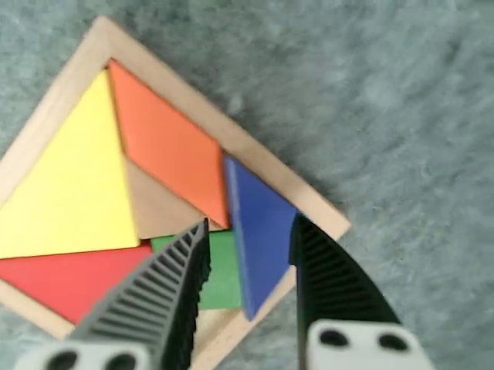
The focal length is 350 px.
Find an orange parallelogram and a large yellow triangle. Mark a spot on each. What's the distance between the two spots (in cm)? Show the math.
Orange parallelogram: pixel (166, 142), depth ~ 13.3 cm
Large yellow triangle: pixel (78, 186), depth ~ 14.1 cm
Gap in the image plane ~ 4.1 cm
Depth gap = 14.1 - 13.3 = 0.8 cm
Straight-line distance = sqrt(gap in the image plane**2 + depth gap**2) = sqrt(4.1**2 + 0.8**2) = 4.2 cm
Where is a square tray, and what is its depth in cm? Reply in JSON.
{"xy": [58, 104], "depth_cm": 13.2}
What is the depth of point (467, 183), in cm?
15.3
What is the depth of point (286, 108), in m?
0.145
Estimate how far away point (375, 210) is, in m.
0.156
